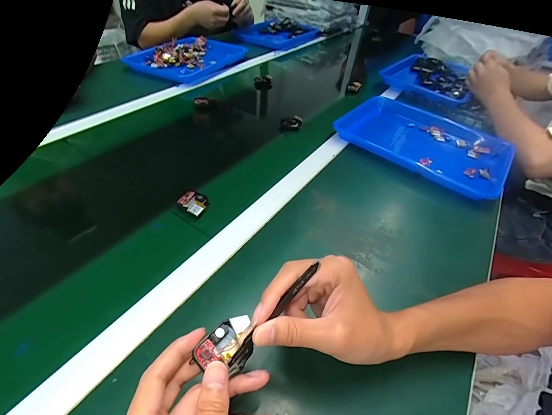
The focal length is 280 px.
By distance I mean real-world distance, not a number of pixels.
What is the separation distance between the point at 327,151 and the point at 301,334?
42.1 centimetres

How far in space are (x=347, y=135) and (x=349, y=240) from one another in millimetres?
263

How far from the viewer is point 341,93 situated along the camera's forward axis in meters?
1.845

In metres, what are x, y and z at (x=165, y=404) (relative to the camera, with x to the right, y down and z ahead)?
(-0.081, 0.145, 0.209)

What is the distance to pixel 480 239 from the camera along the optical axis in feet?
1.470

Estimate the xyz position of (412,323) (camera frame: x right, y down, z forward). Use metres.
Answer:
(0.124, 0.105, 0.257)

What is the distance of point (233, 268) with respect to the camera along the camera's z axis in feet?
1.208

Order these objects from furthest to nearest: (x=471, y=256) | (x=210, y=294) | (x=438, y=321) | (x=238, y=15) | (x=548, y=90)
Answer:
(x=238, y=15) > (x=548, y=90) > (x=471, y=256) > (x=210, y=294) > (x=438, y=321)

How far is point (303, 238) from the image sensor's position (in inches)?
16.29

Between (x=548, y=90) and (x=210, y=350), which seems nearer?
(x=210, y=350)

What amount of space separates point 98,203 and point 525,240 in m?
1.318

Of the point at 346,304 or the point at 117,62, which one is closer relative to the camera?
the point at 346,304

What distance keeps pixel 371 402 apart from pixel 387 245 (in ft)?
0.674

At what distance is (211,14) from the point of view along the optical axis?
0.930 meters

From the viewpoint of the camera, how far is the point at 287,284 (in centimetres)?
22.5

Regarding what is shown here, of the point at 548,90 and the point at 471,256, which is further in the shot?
the point at 548,90

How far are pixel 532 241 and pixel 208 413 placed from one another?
89.7 centimetres

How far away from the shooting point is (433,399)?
27.7 cm

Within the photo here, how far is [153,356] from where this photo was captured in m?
0.287

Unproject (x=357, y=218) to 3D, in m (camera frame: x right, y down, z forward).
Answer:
(0.131, 0.018, 0.454)

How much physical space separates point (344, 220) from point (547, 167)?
476 millimetres

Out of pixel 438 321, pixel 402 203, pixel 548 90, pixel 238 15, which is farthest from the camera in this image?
pixel 238 15

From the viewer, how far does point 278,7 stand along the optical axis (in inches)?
48.79
